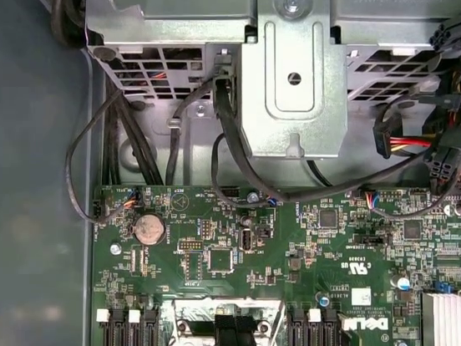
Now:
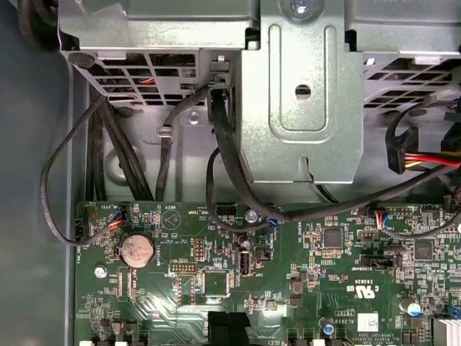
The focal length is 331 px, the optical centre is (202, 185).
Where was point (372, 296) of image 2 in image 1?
[365, 272]
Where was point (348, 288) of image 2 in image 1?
[343, 265]
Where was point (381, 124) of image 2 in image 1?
[372, 116]
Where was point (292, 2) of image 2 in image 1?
[285, 3]
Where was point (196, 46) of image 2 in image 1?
[203, 41]
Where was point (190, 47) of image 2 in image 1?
[198, 41]
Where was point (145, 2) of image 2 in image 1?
[160, 4]
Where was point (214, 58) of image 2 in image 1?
[218, 52]
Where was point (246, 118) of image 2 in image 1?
[246, 101]
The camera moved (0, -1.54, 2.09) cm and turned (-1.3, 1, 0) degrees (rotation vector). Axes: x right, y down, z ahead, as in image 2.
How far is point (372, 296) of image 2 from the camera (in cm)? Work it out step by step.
In image 1: (365, 272)
Lens distortion: small
Without the rotation = (365, 272) rotated by (1.3, -1, 0) degrees = (357, 263)
Parallax in y = 263 - 296 = -33 px
Pixels from centre = 263 - 185 = 78 px
Depth = (focal length * move down - pixels from centre * move ahead) / parallax = (331 * (-1.54) - 78 * 2.09) / (-33) = (-509.74 - 163.02) / (-33) = -672.76 / (-33) = 20.4 cm
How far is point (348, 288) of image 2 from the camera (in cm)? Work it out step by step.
In image 1: (343, 265)
Lens distortion: small
Without the rotation = (343, 265) rotated by (1.3, -1, 0) degrees = (336, 257)
Parallax in y = 257 - 288 = -31 px
Pixels from centre = 257 - 185 = 72 px
Depth = (focal length * move down - pixels from centre * move ahead) / parallax = (331 * (-1.54) - 72 * 2.09) / (-31) = (-509.74 - 150.48) / (-31) = -660.22 / (-31) = 21.3 cm
